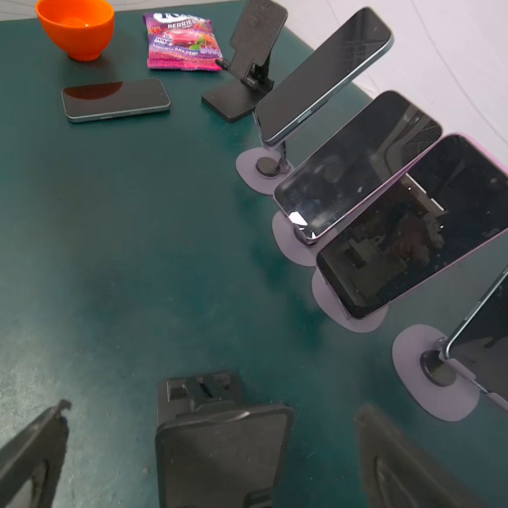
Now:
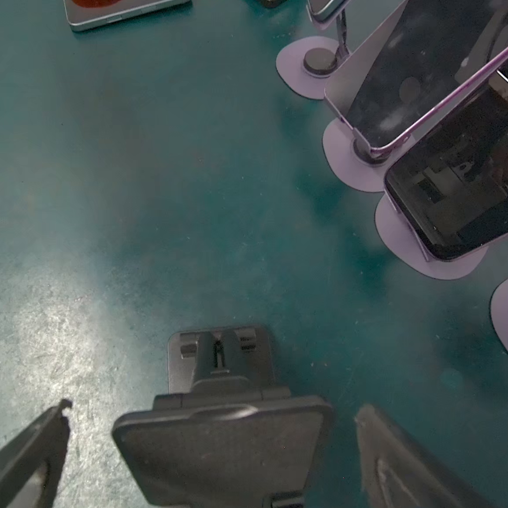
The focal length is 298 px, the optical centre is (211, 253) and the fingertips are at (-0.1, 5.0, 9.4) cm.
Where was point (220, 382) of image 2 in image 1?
[217, 404]
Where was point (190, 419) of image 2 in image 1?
[209, 421]
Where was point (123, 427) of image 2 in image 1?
[165, 429]
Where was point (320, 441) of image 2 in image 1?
[285, 440]
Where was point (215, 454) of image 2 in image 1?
[219, 452]
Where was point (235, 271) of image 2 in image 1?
[209, 327]
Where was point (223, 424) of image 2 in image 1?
[227, 425]
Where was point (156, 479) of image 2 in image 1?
[175, 481]
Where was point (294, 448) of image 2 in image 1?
[268, 445]
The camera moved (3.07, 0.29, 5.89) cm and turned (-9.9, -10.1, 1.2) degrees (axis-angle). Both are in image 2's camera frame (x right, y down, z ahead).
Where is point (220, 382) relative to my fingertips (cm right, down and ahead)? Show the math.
Match in image 1: (217, 404)
Lens distortion: small
With the camera's turn undone = (217, 404) rotated by (9.9, 10.1, -1.2) degrees = (271, 345)
Shift in x = 271 − 220 = 51 px
Pixels from centre = 271 − 211 = 60 px
Depth = (focal length × move right − pixels from centre × move ahead) / shift = (298 × 3.07 − 60 × 5.89) / 51 = (914.86 − 353.4) / 51 = 561.46 / 51 = 11.0 cm
Right of the camera ≈ 0.3 cm
Down from the camera ≈ 4.5 cm
From the fingertips = (right, down, depth) − fingertips = (0.3, 4.5, 11.0) − (-0.1, 5.0, 9.4) = (0.4, -0.5, 1.6) cm
Between the fingers? no
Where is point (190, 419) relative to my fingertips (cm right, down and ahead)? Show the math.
Match in image 1: (209, 421)
Lens distortion: small
With the camera's turn undone = (209, 421) rotated by (9.9, 10.1, -1.2) degrees = (263, 360)
Shift in x = 263 − 190 = 73 px
Pixels from centre = 263 − 211 = 52 px
Depth = (focal length × move right − pixels from centre × move ahead) / shift = (298 × 3.07 − 52 × 5.89) / 73 = (914.86 − 306.28) / 73 = 608.58 / 73 = 8.3 cm
Right of the camera ≈ -0.6 cm
Down from the camera ≈ 4.4 cm
From the fingertips = (right, down, depth) − fingertips = (-0.6, 4.4, 8.3) − (-0.1, 5.0, 9.4) = (-0.5, -0.6, -1.1) cm
Between the fingers? maybe
